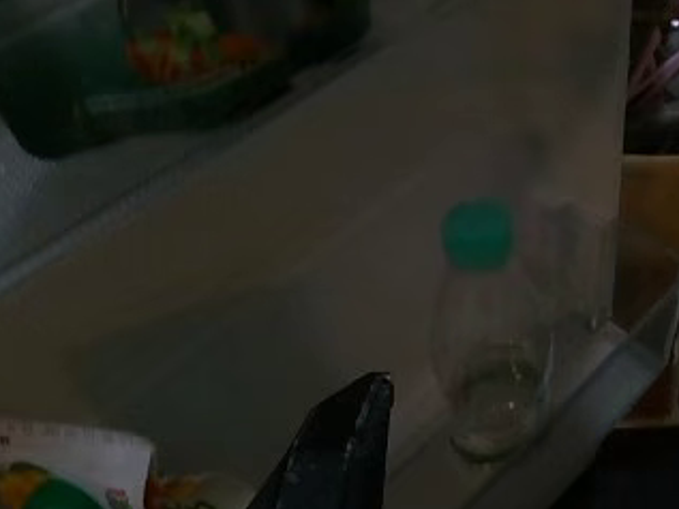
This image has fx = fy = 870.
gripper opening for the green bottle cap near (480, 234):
1.2 inches
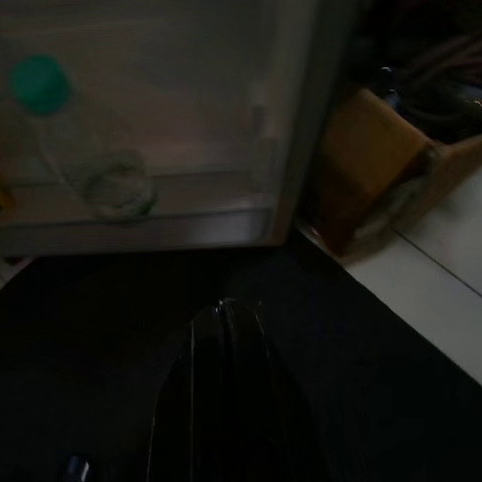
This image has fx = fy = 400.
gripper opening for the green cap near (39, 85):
1.2 inches
